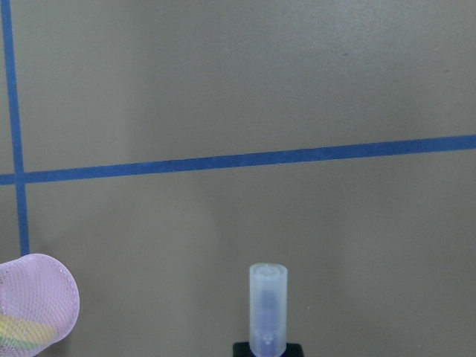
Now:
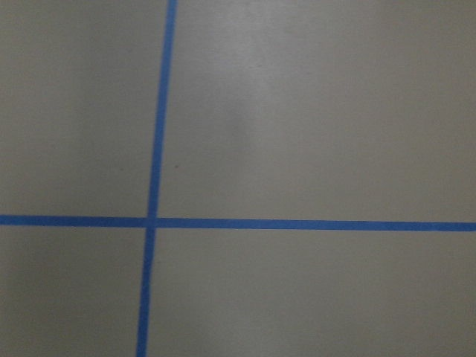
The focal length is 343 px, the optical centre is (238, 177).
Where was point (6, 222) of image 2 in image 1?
[307, 156]
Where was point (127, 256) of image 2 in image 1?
[475, 189]
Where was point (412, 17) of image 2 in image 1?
out of view
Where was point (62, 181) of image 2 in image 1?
[371, 96]
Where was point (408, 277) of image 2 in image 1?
out of view
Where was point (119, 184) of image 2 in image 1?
[451, 91]
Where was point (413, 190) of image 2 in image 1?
out of view
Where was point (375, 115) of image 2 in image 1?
out of view
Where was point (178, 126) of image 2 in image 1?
out of view
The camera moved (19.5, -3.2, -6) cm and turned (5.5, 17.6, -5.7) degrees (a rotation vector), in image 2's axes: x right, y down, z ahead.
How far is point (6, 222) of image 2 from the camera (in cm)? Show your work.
Same point in image 1: (307, 156)
Lens distortion: small
Corrected for the turn = (307, 156) rotated by (-5.5, -17.6, 5.7) degrees = (201, 191)
Shift in x = 201 - 6 = 195 px
Pixels from centre = 201 - 238 = -37 px
Depth = (focal length * move right - pixels from centre * move ahead) / shift = (343 * 19.5 - (-37) * (-6)) / 195 = (6688.5 - 222) / 195 = 6466.5 / 195 = 33.2 cm
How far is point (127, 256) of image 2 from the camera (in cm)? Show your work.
Same point in image 1: (475, 189)
Lens distortion: small
Corrected for the turn = (475, 189) rotated by (-5.5, -17.6, 5.7) degrees = (341, 234)
Shift in x = 341 - 127 = 214 px
Pixels from centre = 341 - 238 = 103 px
Depth = (focal length * move right - pixels from centre * move ahead) / shift = (343 * 19.5 - 103 * (-6)) / 214 = (6688.5 - (-618)) / 214 = 7306.5 / 214 = 34.1 cm
